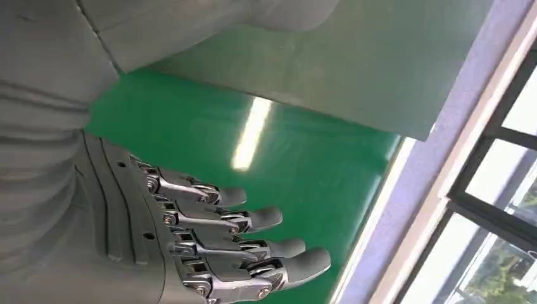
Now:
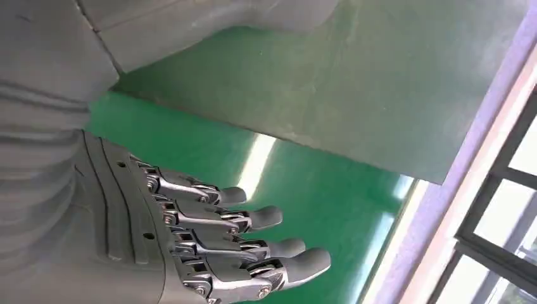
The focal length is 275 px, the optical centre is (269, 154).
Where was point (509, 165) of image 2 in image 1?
[502, 125]
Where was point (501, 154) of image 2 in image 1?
[495, 113]
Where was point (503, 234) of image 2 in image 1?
[493, 192]
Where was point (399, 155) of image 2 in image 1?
[382, 112]
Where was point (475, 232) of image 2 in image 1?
[466, 191]
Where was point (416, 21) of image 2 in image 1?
out of view
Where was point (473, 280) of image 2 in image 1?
[463, 237]
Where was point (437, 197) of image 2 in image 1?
[429, 157]
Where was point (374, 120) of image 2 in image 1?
[356, 76]
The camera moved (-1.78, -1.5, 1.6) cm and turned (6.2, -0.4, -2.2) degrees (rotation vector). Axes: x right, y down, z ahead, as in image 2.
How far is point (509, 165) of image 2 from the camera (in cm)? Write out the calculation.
In image 1: (502, 125)
Lens distortion: small
With the camera's turn undone = (502, 125) rotated by (-6.2, 0.4, 2.2) degrees = (505, 164)
Shift in x = 505 − 509 = -4 px, too small to triangulate
Depth by eye ≈ 216.8 cm
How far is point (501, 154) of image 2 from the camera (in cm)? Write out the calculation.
In image 1: (495, 113)
Lens distortion: small
With the camera's turn undone = (495, 113) rotated by (-6.2, 0.4, 2.2) degrees = (497, 152)
Shift in x = 497 − 501 = -4 px, too small to triangulate
Depth by eye ≈ 220.3 cm
